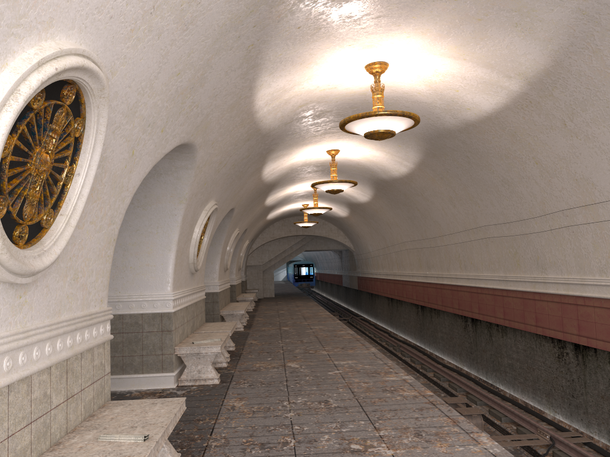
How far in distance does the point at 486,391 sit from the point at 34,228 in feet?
30.8

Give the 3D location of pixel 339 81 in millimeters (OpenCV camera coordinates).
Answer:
(467, -1969, 7084)

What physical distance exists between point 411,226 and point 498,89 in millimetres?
8344

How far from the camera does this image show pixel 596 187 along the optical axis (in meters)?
6.51

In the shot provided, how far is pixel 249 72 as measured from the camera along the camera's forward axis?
5.34m

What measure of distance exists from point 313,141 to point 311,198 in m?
8.99

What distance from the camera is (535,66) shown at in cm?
576

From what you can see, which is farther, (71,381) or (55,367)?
(71,381)

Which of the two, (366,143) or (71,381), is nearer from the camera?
(71,381)

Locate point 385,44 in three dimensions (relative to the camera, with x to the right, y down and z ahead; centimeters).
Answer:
(92, -210, 604)

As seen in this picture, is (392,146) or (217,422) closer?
(217,422)

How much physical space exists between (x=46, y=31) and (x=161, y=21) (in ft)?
3.43

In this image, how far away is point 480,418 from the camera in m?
8.11

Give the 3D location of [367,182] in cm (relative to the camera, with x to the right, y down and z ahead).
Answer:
(169, -126, 1437)

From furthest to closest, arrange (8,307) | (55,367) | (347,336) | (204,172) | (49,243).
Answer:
(347,336)
(204,172)
(55,367)
(49,243)
(8,307)

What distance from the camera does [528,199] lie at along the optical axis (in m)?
8.15

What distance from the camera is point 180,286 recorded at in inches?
299

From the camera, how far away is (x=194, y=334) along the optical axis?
8367 millimetres

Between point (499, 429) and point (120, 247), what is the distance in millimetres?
6260

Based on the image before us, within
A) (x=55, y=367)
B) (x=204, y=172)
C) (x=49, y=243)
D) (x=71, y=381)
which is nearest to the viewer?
(x=49, y=243)

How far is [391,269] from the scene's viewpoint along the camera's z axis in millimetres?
18944

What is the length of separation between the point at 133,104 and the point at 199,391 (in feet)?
13.6

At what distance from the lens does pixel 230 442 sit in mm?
4599
